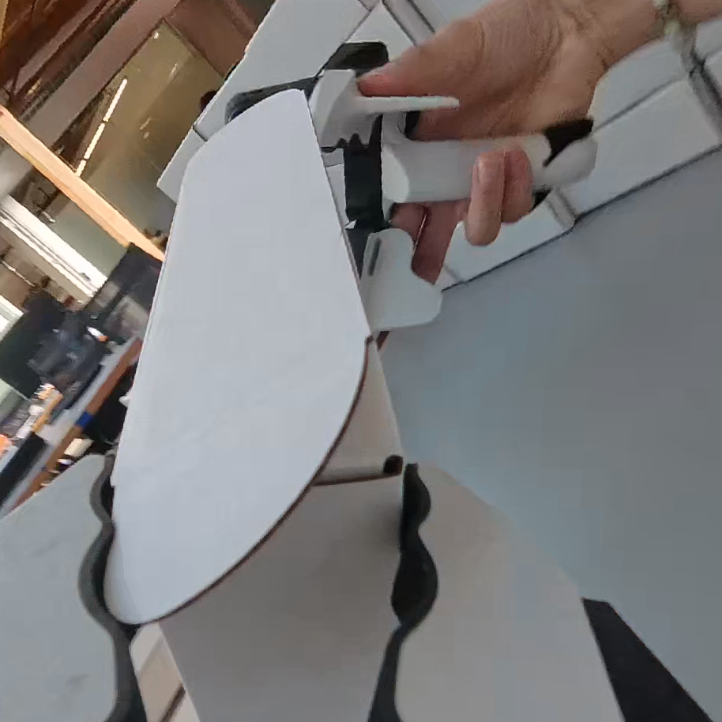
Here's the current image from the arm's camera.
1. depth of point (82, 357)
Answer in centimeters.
392.7 cm.
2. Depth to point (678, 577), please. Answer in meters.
0.282 m.
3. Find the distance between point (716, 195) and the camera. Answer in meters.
0.480 m.
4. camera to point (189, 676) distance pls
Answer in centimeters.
12.0 cm.
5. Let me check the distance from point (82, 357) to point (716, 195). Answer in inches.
157.1 in.
